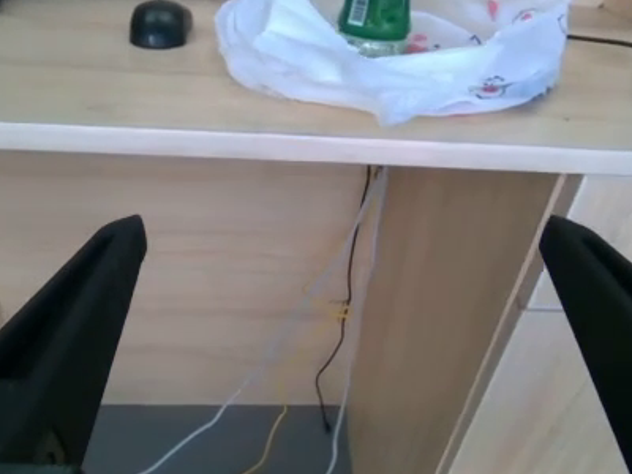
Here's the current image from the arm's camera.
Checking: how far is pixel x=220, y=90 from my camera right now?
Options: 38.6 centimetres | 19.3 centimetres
38.6 centimetres
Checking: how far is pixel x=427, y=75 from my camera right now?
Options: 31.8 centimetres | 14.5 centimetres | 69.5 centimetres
31.8 centimetres
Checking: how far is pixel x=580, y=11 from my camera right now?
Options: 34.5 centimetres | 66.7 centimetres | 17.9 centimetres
66.7 centimetres
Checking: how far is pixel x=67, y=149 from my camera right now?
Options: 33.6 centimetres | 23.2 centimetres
33.6 centimetres
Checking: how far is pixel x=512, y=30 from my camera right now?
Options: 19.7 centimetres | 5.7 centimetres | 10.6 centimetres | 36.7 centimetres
36.7 centimetres
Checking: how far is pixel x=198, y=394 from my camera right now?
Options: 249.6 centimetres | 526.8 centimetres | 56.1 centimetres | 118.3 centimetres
118.3 centimetres
